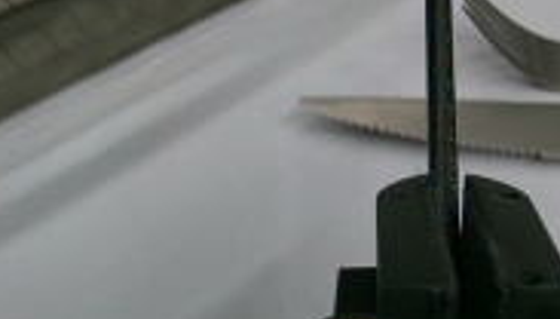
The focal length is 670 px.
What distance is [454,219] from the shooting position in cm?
9.9

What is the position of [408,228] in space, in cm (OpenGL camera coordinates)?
(1.7, -0.9, -8.7)

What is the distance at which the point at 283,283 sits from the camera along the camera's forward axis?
16.6 centimetres

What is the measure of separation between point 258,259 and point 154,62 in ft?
0.237

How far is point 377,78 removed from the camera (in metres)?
0.209

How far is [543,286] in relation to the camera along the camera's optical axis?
2.82 inches

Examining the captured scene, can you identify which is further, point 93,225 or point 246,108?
point 246,108

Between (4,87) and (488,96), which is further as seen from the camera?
(488,96)

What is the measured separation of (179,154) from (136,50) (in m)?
0.039

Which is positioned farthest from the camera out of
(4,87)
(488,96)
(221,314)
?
(488,96)

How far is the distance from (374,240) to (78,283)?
73 millimetres

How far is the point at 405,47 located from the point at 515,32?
1.48 inches

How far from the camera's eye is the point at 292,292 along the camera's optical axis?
6.50 inches

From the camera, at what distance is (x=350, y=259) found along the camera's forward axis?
0.562ft

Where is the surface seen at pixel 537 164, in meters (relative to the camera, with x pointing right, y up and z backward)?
(0.078, -0.001, -0.192)

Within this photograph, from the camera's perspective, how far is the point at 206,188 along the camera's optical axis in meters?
0.182

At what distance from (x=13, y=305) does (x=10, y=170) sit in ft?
0.125

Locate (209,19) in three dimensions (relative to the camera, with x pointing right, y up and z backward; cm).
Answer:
(-2.1, 4.4, -21.9)

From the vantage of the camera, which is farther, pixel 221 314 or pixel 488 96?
pixel 488 96

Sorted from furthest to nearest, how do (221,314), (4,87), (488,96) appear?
(488,96) → (4,87) → (221,314)

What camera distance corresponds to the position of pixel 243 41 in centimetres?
21.5

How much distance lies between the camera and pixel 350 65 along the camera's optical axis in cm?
21.2

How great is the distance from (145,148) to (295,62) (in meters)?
0.054
